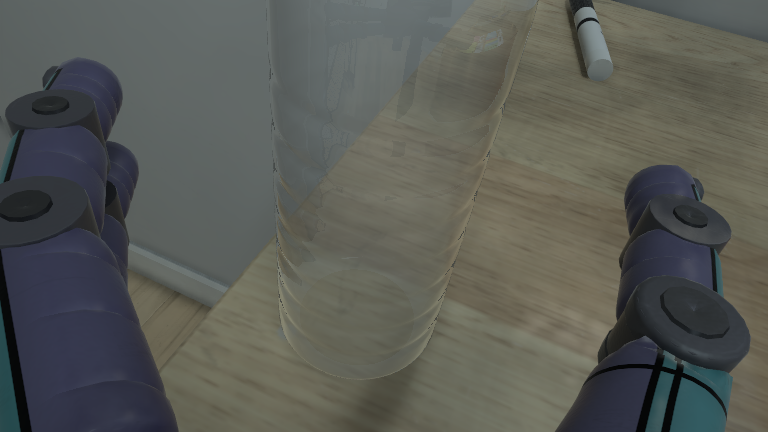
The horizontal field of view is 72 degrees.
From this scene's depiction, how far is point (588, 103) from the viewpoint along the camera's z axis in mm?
354

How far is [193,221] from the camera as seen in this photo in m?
1.062

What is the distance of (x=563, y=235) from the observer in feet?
0.855

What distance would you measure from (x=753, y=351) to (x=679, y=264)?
0.197 metres

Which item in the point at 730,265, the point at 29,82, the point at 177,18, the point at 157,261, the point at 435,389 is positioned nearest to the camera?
the point at 435,389

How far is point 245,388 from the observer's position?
0.186 m

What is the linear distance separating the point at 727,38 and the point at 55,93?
1.755 ft

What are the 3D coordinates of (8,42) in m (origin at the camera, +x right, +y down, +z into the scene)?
(-0.669, -0.309, 0.945)

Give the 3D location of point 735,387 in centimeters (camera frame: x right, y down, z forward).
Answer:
(13.9, 6.8, 21.0)

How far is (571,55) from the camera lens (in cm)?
40.2

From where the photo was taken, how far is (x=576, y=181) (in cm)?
29.2

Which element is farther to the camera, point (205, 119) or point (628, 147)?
point (205, 119)

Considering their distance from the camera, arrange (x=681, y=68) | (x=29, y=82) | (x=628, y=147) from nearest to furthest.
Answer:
(x=628, y=147), (x=681, y=68), (x=29, y=82)

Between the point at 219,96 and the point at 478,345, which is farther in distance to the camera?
the point at 219,96

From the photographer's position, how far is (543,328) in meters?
0.219

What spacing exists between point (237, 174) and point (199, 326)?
0.743 m

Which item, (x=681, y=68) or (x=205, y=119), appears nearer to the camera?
(x=681, y=68)

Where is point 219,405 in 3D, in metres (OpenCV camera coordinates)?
(-0.056, 0.065, 0.181)

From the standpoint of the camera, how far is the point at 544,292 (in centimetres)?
23.3

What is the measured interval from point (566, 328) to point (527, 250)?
0.142ft

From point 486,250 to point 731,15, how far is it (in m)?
0.408

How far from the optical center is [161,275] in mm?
1236

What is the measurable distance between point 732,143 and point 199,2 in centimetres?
65.2
